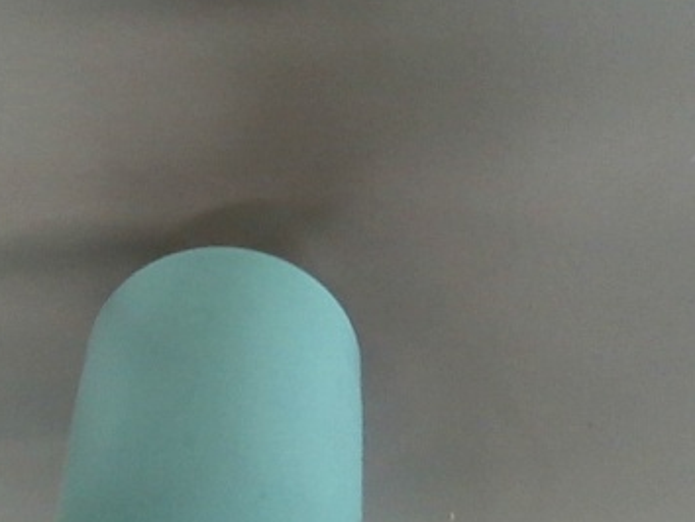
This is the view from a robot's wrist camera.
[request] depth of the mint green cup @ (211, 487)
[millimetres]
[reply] about 124 millimetres
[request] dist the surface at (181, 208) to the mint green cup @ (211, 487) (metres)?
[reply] about 0.105 metres
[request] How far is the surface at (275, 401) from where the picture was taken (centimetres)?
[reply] about 14.3 centimetres
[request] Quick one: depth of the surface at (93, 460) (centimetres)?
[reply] about 13.7 centimetres
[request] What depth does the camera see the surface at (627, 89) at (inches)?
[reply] about 8.1 inches
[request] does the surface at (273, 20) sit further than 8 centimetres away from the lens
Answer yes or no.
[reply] yes
